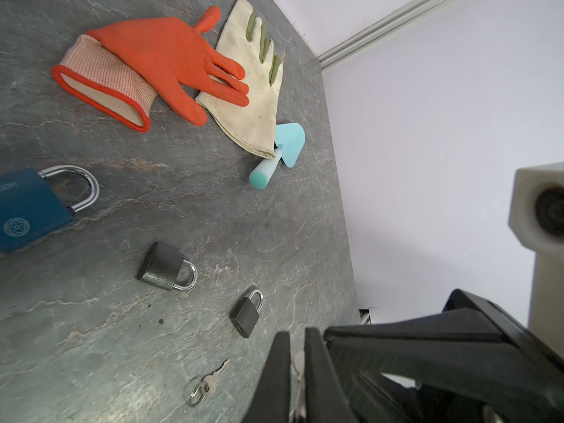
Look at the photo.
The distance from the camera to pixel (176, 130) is 0.259 m.
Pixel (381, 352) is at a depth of 0.097 m.
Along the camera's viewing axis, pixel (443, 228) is 0.564 m out.
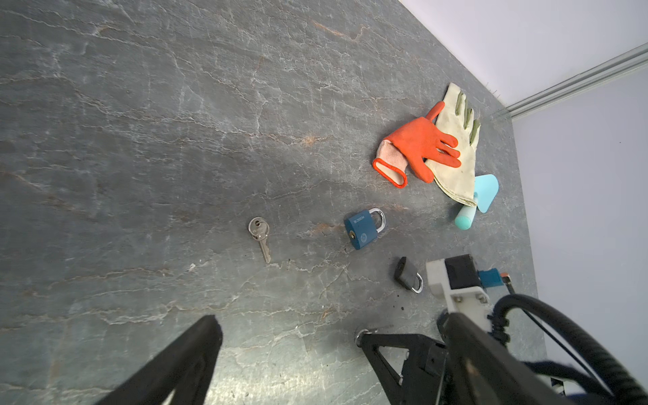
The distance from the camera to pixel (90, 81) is 0.176 m.
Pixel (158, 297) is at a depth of 0.175 m.
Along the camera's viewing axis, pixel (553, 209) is 0.608 m out.
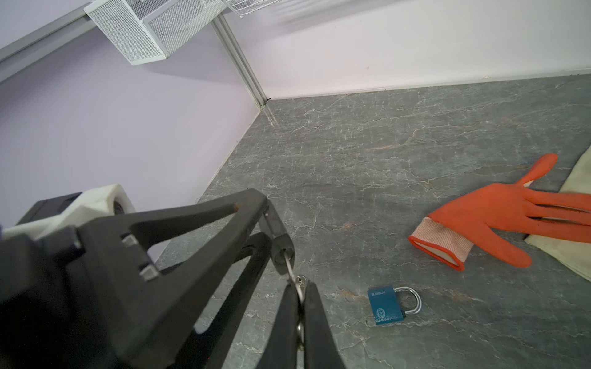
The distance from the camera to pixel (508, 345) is 0.218 m.
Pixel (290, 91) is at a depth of 0.707 m.
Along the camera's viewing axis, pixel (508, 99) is 0.384 m out.
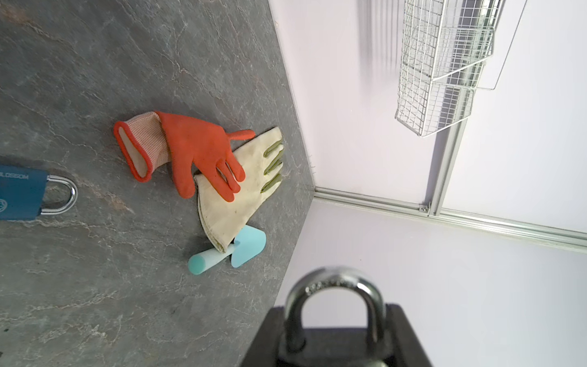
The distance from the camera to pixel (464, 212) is 0.785 m.
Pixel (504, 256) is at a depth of 0.727 m.
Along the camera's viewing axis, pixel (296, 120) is 0.698 m out.
